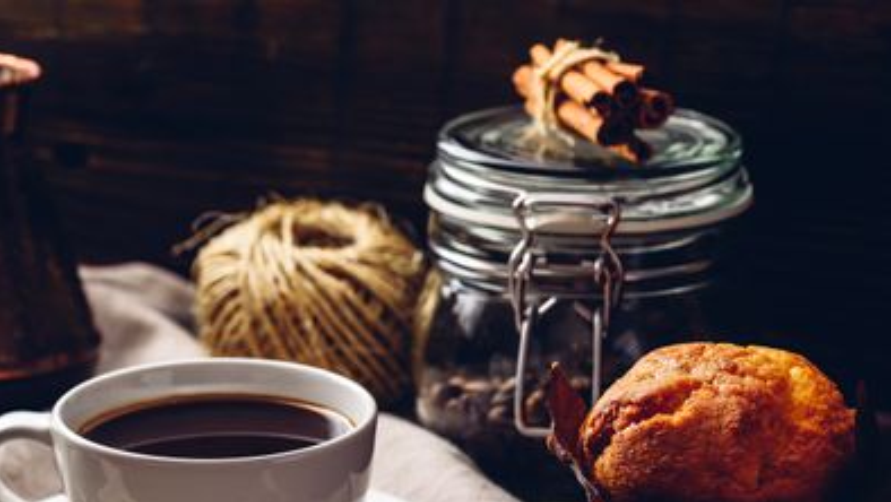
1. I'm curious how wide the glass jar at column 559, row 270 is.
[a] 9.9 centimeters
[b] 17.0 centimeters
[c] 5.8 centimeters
[a]
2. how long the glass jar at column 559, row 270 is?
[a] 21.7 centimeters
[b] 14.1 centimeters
[b]
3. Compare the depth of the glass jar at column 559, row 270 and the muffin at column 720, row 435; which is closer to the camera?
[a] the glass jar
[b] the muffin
[b]
